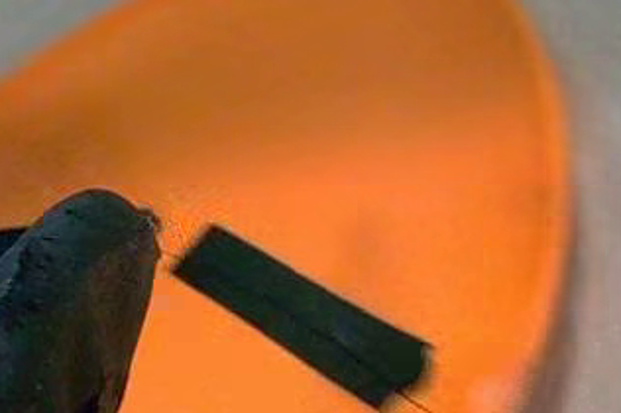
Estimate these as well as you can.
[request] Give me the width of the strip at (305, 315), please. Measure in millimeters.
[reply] roughly 17 millimeters
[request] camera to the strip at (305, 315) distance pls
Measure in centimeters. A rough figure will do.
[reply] roughly 20 centimeters
